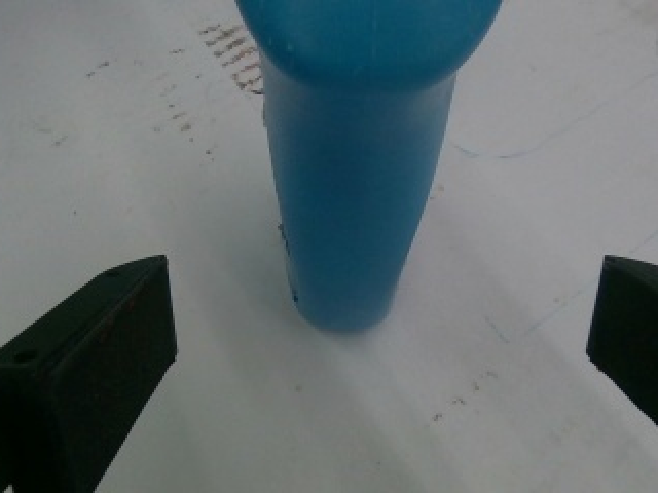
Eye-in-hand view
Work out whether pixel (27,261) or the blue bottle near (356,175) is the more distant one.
pixel (27,261)

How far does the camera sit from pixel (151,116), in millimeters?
254 mm

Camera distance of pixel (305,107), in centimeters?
7.8 cm

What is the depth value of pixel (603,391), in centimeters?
18.2 cm

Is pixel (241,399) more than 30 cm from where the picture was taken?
no

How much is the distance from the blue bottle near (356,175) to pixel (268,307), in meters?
0.120 m

